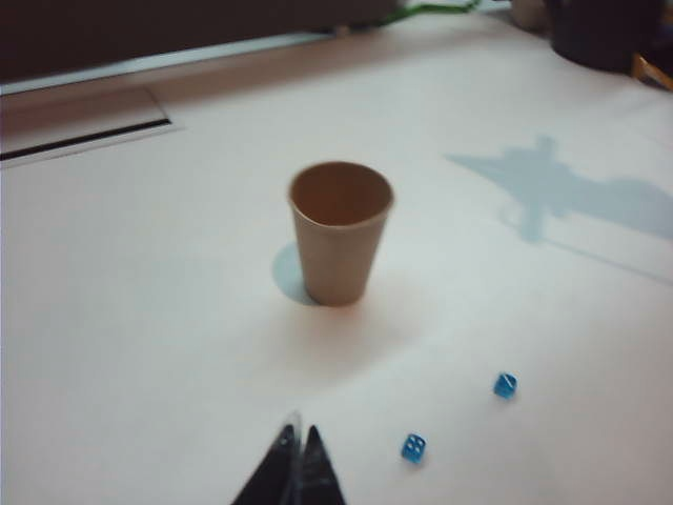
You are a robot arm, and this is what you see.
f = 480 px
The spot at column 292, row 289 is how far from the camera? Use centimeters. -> about 37.9 cm
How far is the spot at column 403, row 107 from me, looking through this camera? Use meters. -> about 0.604 m
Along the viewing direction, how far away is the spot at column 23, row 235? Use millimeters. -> about 397 mm
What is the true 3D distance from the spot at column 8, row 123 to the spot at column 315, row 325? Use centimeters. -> about 41.3 cm
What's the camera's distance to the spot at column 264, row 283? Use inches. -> about 15.0 in
